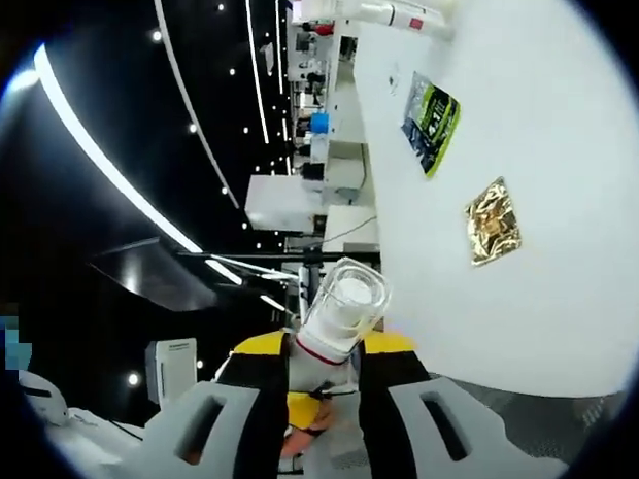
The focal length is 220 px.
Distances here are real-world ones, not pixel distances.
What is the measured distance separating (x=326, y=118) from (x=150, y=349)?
12.039ft

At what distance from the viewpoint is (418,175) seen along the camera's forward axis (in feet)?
0.98

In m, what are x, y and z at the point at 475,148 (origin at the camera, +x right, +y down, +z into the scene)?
(0.155, -0.090, 0.162)

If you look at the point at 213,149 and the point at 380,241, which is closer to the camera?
the point at 380,241

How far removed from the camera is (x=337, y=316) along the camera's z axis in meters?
0.09

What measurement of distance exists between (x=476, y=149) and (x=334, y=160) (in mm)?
3750

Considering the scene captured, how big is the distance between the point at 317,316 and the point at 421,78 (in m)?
0.35

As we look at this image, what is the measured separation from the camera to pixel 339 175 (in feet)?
12.10

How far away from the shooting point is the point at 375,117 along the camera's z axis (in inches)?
20.39

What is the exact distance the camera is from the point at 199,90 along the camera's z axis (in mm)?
2377

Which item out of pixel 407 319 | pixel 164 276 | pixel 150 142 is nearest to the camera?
pixel 407 319

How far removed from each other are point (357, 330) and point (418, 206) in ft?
0.88

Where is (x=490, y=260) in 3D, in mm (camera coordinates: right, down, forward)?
(151, 19, 149)

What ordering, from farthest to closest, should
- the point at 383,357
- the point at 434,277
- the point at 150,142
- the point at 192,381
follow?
the point at 192,381 → the point at 150,142 → the point at 434,277 → the point at 383,357

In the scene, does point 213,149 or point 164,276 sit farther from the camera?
point 213,149

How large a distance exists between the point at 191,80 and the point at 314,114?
1984 millimetres

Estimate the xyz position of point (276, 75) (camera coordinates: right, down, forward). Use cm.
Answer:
(-120.1, -453.2, 469.6)

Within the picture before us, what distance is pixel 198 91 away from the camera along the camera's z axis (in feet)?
7.77

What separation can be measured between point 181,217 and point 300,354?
3.39m

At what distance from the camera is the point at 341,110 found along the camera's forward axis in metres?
2.40

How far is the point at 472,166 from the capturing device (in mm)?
172

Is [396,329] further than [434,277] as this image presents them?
Yes

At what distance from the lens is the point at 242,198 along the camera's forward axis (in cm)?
488.7
